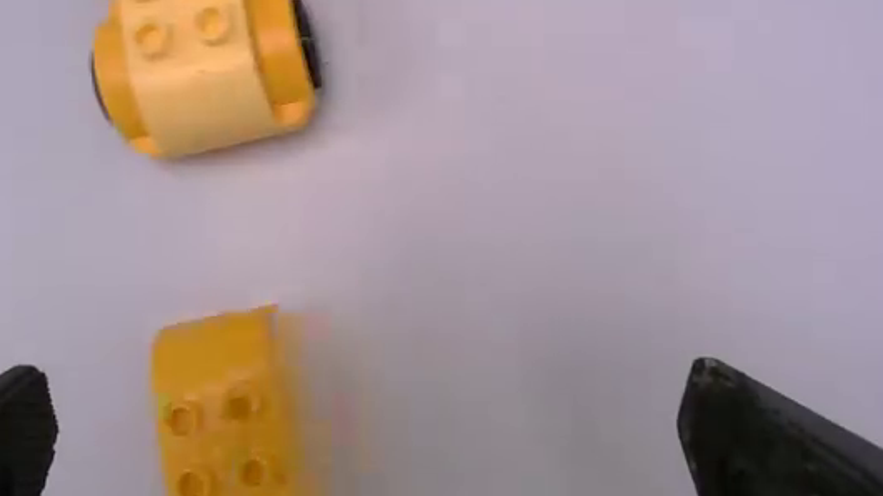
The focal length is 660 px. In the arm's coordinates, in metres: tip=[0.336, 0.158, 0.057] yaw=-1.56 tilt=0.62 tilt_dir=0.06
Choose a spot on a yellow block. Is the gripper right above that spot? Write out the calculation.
Yellow block: at (237, 486)
Where the gripper would land: (379, 337)
Gap right in the picture ≈ -0.034 m
Gap up in the picture ≈ -0.034 m
Picture right, in the arm's axes = (cos(yaw), sin(yaw)) = (cos(-1.56), sin(-1.56)) = (0.011, -1.000)
Picture up, in the arm's axes = (-sin(yaw), cos(yaw)) = (1.000, 0.011)
Move = gap right × picture right + gap up × picture up = -0.034 × (0.011, -1.000) + (-0.034) × (1.000, 0.011) = (-0.034, 0.034) m
Target = tip + move = (0.336, 0.158) + (-0.034, 0.034) = (0.302, 0.192) m
Distance to move = √((-0.034)² + 0.034²) = 0.048 m
Lined up (within 0.02 m)? 0.048 ≥ 0.02, so no
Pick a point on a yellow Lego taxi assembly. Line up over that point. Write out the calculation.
Yellow Lego taxi assembly: at (204, 54)
Where the gripper would land: (379, 337)
Gap right in the picture ≈ -0.041 m
Gap up in the picture ≈ 0.072 m
Picture right, in the arm's axes = (cos(yaw), sin(yaw)) = (cos(-1.56), sin(-1.56)) = (0.011, -1.000)
Picture up, in the arm's axes = (-sin(yaw), cos(yaw)) = (1.000, 0.011)
Move = gap right × picture right + gap up × picture up = -0.041 × (0.011, -1.000) + 0.072 × (1.000, 0.011) = (0.072, 0.042) m
Target = tip + move = (0.336, 0.158) + (0.072, 0.042) = (0.408, 0.200) m
Distance to move = √(0.072² + 0.042²) = 0.083 m
Lined up already (within 0.02 m)? 0.083 ≥ 0.02, so no
